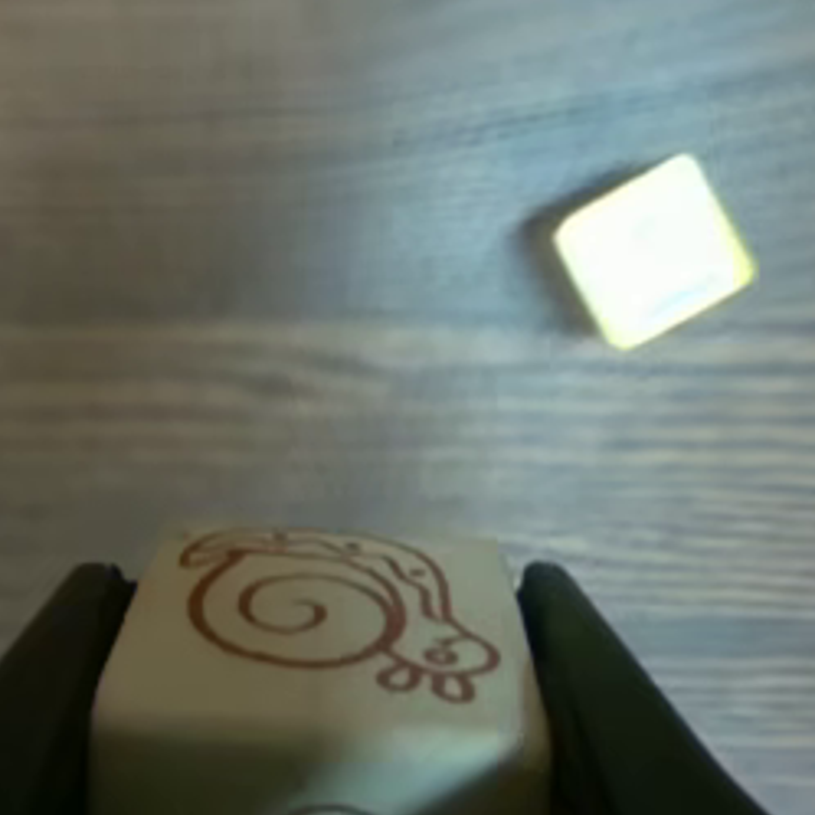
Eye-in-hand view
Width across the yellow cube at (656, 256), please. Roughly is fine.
about 33 mm

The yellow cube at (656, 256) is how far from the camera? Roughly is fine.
about 212 mm

